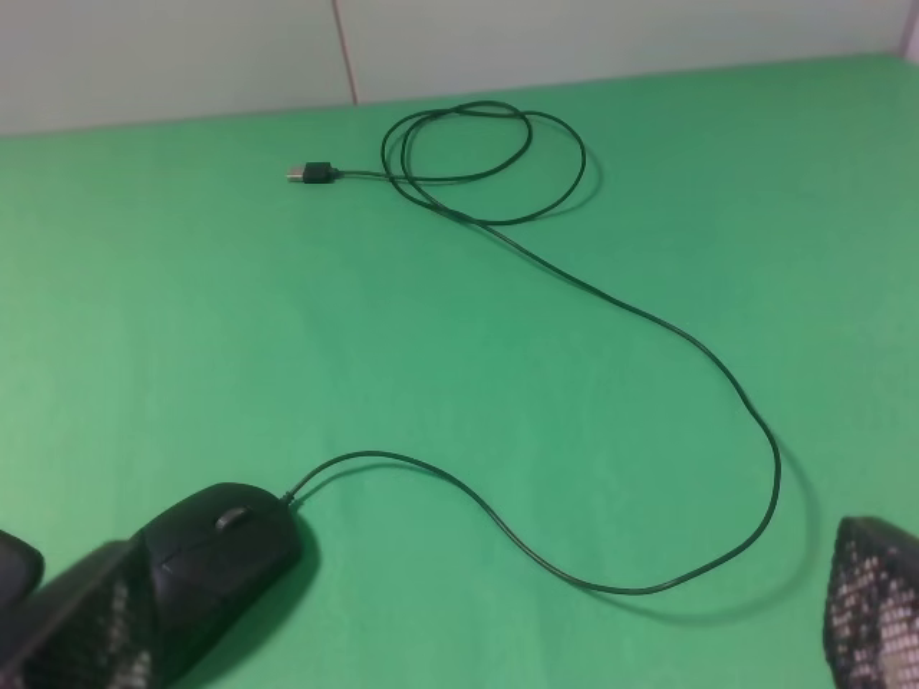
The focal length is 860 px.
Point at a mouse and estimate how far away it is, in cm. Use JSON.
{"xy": [218, 549], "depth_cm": 38.3}
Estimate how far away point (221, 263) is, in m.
0.56
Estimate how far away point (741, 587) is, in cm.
37.9
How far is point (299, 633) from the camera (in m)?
0.38
